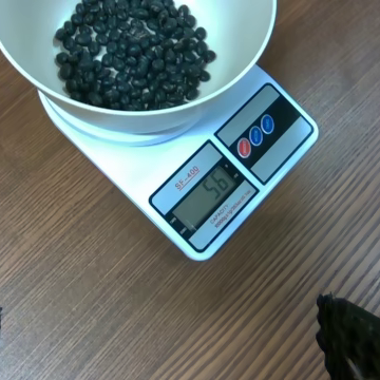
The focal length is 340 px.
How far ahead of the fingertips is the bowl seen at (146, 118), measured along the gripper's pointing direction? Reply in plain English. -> It's 109 mm.
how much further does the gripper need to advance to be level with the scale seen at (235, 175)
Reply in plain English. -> 170 mm along the approach axis.
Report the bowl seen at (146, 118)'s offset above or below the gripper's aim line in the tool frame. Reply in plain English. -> A correction of 27 mm up.
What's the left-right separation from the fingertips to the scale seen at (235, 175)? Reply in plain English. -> 52 mm right, more or less.
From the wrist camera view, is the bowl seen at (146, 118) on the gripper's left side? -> Yes
